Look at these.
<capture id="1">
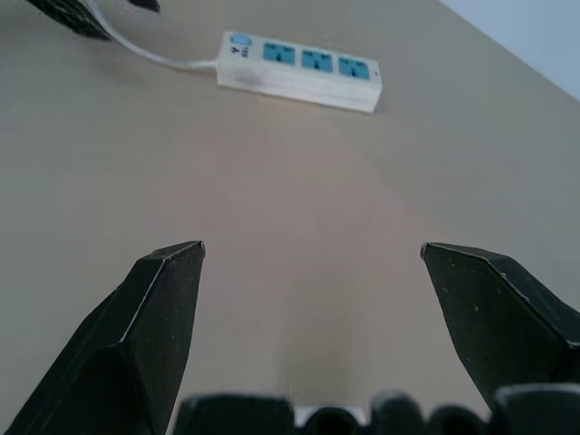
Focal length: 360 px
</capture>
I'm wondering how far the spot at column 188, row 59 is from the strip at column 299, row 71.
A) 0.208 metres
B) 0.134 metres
B)
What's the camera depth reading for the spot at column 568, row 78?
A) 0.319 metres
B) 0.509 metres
B)
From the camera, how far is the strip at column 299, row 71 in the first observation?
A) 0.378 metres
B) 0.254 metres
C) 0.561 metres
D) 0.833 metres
A)
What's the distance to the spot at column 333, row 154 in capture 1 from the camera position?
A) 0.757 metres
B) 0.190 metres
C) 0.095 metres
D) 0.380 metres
D)
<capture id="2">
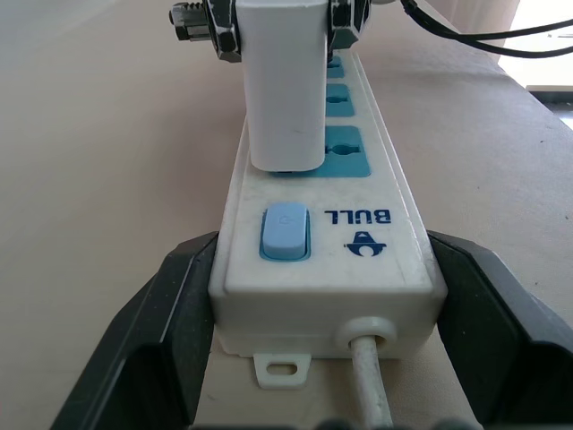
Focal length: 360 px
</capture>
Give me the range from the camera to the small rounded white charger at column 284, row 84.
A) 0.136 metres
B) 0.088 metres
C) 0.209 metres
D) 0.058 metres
B)
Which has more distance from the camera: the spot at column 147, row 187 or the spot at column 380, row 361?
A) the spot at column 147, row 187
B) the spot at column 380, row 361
A)
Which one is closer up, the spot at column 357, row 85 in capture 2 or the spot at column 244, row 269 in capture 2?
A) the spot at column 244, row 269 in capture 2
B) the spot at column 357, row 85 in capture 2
A)
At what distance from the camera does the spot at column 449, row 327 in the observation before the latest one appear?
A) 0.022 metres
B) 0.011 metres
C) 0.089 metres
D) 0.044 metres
C)
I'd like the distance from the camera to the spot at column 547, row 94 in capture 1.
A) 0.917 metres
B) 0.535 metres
B)
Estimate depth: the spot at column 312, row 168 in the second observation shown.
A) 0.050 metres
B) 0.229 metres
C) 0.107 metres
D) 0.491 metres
C)
